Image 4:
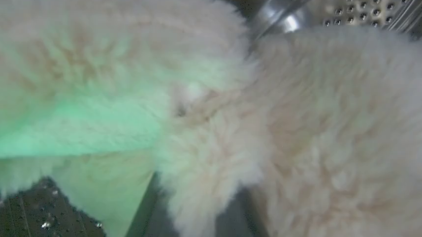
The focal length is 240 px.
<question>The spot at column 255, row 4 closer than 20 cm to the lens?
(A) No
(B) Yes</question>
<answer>A</answer>
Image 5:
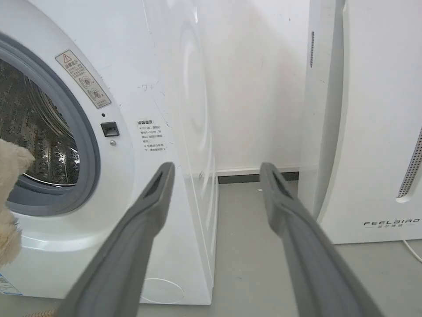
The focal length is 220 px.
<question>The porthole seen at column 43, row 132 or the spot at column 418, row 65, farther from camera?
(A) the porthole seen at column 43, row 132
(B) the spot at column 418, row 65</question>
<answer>A</answer>
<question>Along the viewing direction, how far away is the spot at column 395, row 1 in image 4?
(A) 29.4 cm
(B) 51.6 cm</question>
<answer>A</answer>
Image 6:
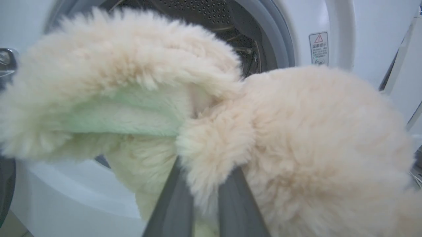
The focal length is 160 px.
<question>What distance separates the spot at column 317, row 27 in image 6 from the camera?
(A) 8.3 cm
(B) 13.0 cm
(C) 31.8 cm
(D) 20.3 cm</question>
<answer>D</answer>
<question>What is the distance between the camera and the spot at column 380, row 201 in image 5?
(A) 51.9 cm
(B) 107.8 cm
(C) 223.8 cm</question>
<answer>A</answer>
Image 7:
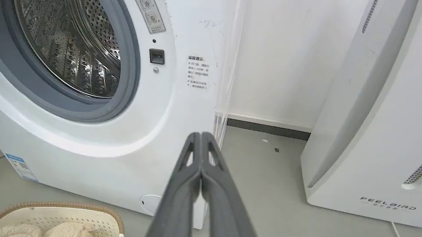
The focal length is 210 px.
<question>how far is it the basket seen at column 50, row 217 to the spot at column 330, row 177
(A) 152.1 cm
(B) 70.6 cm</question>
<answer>B</answer>
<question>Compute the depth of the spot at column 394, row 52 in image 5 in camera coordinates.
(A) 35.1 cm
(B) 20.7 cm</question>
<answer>A</answer>
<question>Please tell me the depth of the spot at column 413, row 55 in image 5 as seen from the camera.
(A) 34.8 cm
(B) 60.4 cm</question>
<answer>A</answer>
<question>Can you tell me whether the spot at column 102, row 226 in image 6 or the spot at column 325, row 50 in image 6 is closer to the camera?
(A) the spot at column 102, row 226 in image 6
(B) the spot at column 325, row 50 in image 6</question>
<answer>B</answer>
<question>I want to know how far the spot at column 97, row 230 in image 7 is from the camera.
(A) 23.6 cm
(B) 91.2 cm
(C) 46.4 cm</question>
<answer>C</answer>
